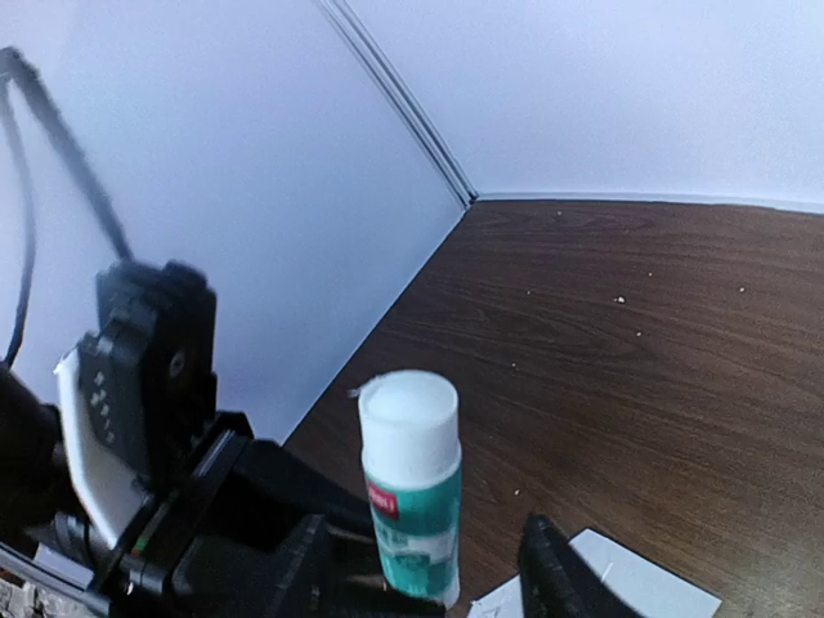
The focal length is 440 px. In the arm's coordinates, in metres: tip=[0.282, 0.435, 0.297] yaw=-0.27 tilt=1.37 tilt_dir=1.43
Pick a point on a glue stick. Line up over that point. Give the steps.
Glue stick: at (407, 408)
Going straight down, the gripper lands at: (424, 539)
Gap right in the picture ~ 0.014 m, after correcting for the viewing angle (in raw pixels, the point is left of the landing spot)
Gap up in the picture ~ 0.016 m
Picture right, in the arm's axes = (cos(yaw), sin(yaw)) = (cos(-0.27), sin(-0.27)) = (0.964, -0.267)
Picture up, in the arm's axes = (-sin(yaw), cos(yaw)) = (0.267, 0.964)
Move = gap right * picture right + gap up * picture up = 0.014 * (0.964, -0.267) + 0.016 * (0.267, 0.964) = (0.018, 0.012) m
Goal = tip + move = (0.282, 0.435) + (0.018, 0.012) = (0.300, 0.447) m
Distance to move = sqrt(0.018**2 + 0.012**2) = 0.022 m
Lined up before moving (within 0.02 m)? 0.022 >= 0.02, so no
